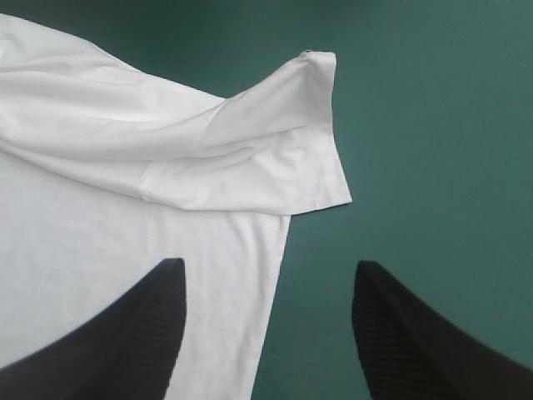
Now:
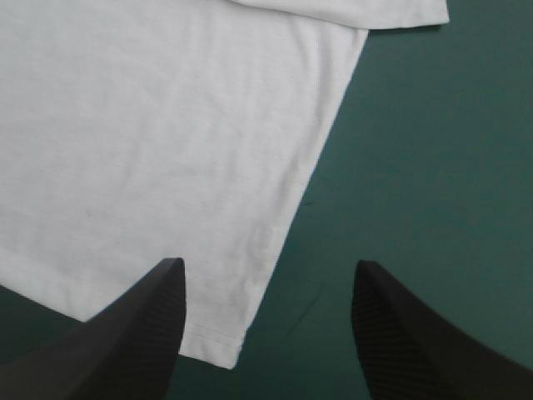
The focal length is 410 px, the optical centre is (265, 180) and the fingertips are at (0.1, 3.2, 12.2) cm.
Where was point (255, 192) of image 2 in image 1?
[217, 368]
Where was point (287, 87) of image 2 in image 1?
[232, 271]
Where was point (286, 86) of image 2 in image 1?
[231, 270]
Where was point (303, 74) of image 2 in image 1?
[244, 257]
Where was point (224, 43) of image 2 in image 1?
[176, 242]
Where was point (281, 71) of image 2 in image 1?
[225, 257]
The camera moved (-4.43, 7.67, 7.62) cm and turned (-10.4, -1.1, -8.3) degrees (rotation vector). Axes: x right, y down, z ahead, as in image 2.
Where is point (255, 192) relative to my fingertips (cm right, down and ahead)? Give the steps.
Same point in image 1: (217, 368)
Lens distortion: small
Corrected for the turn = (217, 368) rotated by (10.4, 1.1, 8.3) degrees = (208, 276)
Disparity in y = 276 − 192 = 84 px
Pixels from centre = 276 − 180 = 96 px
Depth = (focal length × move down − pixels from centre × move ahead) / disparity = (410 × 7.67 − 96 × 7.62) / 84 = (3144.7 − 731.52) / 84 = 2413.18 / 84 = 28.7 cm
Right of the camera = (x − centre x) × depth / focal length = (255 − 265) × 28.7 / 410 = -0.7 cm
Down from the camera = (y − centre y) × depth / focal length = (192 − 180) × 28.7 / 410 = 0.8 cm
From the fingertips = (right, down, depth) − fingertips = (-0.7, 0.8, 28.7) − (0.1, 3.2, 12.2) = (-0.8, -2.4, 16.5) cm
Would the fingertips close on that exact spot? no
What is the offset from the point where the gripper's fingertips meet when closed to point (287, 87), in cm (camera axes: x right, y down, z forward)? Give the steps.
Same point in image 1: (232, 271)
Lens distortion: small
Corrected for the turn = (232, 271) rotated by (10.4, 1.1, 8.3) degrees = (233, 190)
Disparity in y = 190 − 87 = 103 px
Pixels from centre = 190 − 180 = 10 px
Depth = (focal length × move down − pixels from centre × move ahead) / disparity = (410 × 7.67 − 10 × 7.62) / 103 = (3144.7 − 76.2) / 103 = 3068.5 / 103 = 29.8 cm
Right of the camera = (x − centre x) × depth / focal length = (287 − 265) × 29.8 / 410 = 1.6 cm
Down from the camera = (y − centre y) × depth / focal length = (87 − 180) × 29.8 / 410 = -6.8 cm
From the fingertips = (right, down, depth) − fingertips = (1.6, -6.8, 29.8) − (0.1, 3.2, 12.2) = (1.5, -10.0, 17.6) cm
Would the fingertips close on that exact spot? no
